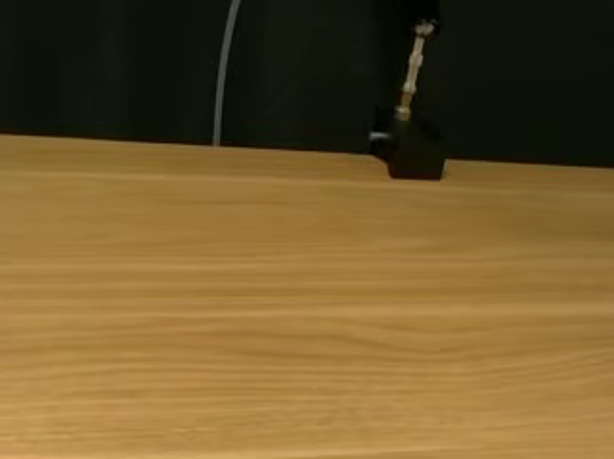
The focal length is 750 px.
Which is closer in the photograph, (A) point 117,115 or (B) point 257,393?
(B) point 257,393

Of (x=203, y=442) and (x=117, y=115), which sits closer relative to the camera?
(x=203, y=442)

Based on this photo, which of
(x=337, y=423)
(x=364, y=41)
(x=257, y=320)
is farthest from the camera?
(x=364, y=41)

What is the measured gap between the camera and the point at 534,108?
76.5 cm

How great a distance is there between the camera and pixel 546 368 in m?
0.414

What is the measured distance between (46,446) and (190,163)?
31.5 centimetres

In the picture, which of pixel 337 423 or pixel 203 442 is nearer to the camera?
pixel 203 442

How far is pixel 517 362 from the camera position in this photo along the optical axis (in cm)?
41.5

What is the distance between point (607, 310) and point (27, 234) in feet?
1.200

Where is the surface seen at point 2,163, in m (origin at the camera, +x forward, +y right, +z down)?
(0.528, -0.219, -0.047)

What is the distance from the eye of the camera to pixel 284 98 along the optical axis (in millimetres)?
675

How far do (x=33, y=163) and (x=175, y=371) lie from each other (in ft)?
0.828

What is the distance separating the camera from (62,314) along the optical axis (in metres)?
0.384

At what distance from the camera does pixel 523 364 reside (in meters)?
0.414

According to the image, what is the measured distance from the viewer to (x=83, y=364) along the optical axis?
0.351m

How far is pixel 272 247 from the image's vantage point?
1.586 feet

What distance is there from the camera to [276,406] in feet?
1.143

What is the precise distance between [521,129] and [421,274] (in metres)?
0.343

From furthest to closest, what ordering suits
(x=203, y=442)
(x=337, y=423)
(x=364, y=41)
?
(x=364, y=41) → (x=337, y=423) → (x=203, y=442)

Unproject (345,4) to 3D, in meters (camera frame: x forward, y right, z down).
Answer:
(0.651, 0.032, -0.191)

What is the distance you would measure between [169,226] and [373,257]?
0.444 ft

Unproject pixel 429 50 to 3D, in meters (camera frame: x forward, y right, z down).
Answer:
(0.716, 0.113, -0.166)

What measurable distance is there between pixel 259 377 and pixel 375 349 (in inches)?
2.84
